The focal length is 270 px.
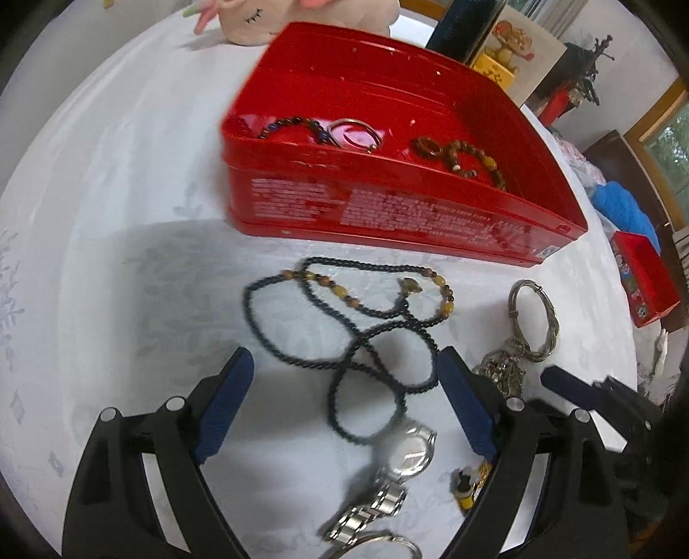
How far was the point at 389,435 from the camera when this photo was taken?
0.119 metres

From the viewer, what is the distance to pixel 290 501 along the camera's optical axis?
0.096 meters

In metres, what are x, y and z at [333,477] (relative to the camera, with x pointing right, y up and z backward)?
(-0.006, -0.097, -0.106)

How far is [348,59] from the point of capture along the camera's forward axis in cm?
21.1

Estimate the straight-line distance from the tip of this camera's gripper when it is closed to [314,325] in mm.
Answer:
21

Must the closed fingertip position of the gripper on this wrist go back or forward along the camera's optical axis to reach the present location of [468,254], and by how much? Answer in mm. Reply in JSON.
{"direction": "forward", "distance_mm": 38}

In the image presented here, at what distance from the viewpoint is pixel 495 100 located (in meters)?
0.218

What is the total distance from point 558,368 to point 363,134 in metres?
0.237

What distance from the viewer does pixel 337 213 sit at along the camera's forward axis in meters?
0.127

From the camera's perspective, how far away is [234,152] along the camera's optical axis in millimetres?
87

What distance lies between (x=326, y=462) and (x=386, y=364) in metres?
0.061

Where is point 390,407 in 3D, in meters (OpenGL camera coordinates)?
(0.023, -0.065, -0.126)

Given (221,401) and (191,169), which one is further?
(191,169)

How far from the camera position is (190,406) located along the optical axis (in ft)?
0.224

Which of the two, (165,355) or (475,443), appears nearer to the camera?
(475,443)

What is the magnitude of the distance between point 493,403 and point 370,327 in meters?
0.078

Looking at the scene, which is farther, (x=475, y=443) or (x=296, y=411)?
(x=296, y=411)

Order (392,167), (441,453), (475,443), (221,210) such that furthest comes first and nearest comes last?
(221,210)
(441,453)
(392,167)
(475,443)

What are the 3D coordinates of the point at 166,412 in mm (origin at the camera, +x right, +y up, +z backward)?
(-58, -42, -63)

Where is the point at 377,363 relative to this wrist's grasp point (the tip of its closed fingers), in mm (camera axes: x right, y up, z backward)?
(17, -7, -2)

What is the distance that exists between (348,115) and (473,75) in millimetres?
177

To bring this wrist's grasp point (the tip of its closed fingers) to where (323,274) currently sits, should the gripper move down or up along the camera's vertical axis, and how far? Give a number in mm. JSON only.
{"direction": "up", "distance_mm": 40}

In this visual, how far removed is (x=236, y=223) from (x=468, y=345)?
0.155 metres

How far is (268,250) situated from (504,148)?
0.260m

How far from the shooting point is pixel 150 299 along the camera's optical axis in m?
0.115

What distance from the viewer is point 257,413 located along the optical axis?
111mm

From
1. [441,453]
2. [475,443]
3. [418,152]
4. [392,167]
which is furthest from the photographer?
[418,152]
